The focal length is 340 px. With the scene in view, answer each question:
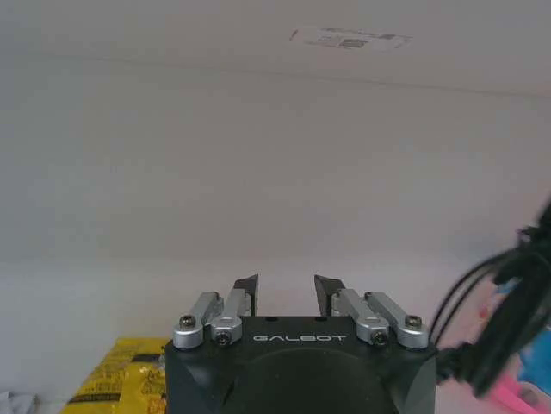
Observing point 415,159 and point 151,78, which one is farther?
point 415,159

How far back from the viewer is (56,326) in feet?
1.294

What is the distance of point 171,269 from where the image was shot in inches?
16.10

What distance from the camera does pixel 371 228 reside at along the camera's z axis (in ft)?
1.441

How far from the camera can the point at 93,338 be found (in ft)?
1.318

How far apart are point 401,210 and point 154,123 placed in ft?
1.060

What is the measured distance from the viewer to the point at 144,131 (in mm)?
373

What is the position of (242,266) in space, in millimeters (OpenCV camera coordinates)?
(-36, 71, 421)

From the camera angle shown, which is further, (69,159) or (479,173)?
(479,173)

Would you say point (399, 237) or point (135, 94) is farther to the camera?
point (399, 237)

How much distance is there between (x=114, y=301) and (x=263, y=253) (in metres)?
0.187

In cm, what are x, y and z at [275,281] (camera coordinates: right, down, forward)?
(0.5, 9.0, 42.2)

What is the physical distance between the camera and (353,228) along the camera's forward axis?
1.429 feet

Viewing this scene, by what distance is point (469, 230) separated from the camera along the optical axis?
1.512 ft

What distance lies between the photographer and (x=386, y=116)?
419mm

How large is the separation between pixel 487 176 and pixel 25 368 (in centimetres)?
62.7

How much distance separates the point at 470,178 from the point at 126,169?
0.436 m

